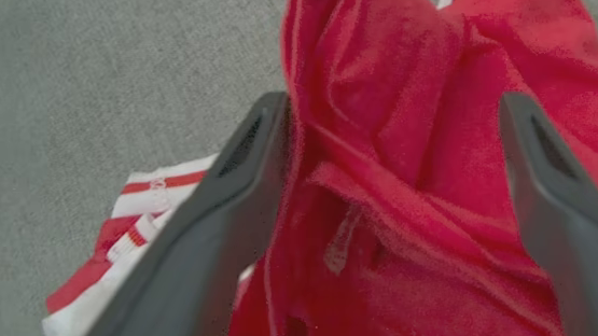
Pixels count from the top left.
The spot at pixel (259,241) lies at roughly 9.2 cm from the camera.
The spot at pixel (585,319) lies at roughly 6.8 cm from the camera.
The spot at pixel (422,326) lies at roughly 13.0 cm from the camera.
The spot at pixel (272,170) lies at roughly 9.4 cm from the camera.
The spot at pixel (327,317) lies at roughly 13.8 cm from the camera.
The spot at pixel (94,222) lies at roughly 20.8 cm from the camera.
